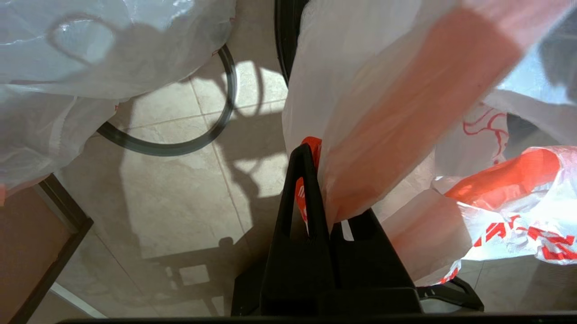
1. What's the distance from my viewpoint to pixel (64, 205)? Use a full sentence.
Pixel (64, 205) sits 0.559 meters from the camera.
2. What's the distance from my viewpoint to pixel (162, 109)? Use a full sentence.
Pixel (162, 109) sits 0.502 meters from the camera.
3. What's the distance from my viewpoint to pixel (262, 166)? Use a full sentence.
Pixel (262, 166) sits 0.576 meters from the camera.
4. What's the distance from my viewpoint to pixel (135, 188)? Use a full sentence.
Pixel (135, 188) sits 0.583 meters from the camera.
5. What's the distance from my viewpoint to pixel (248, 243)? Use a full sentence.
Pixel (248, 243) sits 0.691 meters from the camera.
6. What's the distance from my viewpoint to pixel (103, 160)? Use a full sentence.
Pixel (103, 160) sits 0.550 meters from the camera.
